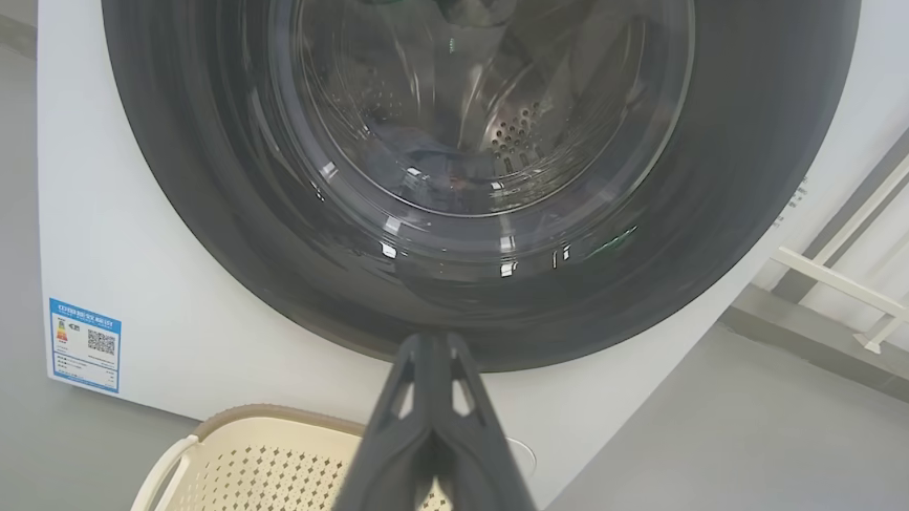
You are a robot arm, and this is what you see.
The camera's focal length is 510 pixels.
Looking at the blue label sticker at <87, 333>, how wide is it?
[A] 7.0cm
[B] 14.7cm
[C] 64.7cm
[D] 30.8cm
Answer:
[A]
